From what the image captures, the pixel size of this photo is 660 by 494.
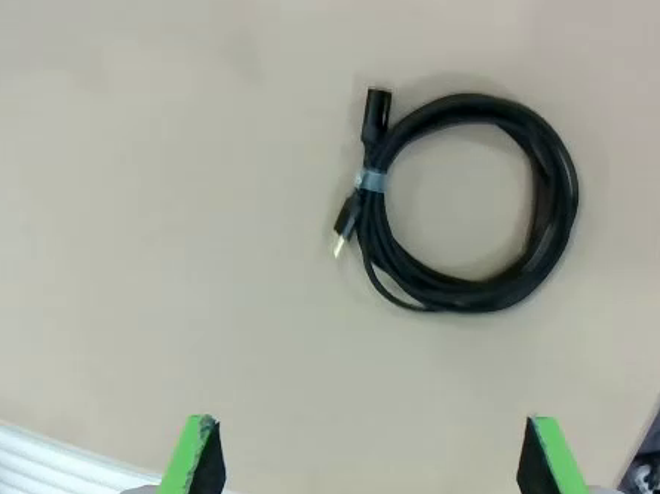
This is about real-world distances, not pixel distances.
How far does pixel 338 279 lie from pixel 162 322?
121 mm

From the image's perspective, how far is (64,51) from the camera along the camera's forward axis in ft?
0.999

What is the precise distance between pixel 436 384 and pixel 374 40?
225mm

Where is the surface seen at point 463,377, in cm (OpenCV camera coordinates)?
(9.0, 8.7, 34.7)

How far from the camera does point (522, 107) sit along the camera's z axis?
11.29 inches

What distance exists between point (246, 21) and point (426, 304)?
20.3 cm

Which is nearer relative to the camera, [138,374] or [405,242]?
[405,242]

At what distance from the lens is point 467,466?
0.363 m

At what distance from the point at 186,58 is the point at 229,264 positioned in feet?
0.430

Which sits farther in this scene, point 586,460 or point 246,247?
point 586,460

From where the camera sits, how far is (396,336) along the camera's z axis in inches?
13.44

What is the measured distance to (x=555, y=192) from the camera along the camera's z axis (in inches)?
11.78

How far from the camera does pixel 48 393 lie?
1.183 ft

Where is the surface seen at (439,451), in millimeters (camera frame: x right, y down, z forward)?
(79, 146, 361)

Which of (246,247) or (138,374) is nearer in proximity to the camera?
(246,247)

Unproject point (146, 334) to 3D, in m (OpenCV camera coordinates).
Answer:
(-0.125, 0.057, 0.346)

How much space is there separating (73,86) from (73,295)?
0.140 metres

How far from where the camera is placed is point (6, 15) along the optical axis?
0.298 metres

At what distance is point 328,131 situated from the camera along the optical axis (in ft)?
1.031

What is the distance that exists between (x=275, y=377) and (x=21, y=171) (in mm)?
225

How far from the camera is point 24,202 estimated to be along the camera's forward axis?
1.073 ft
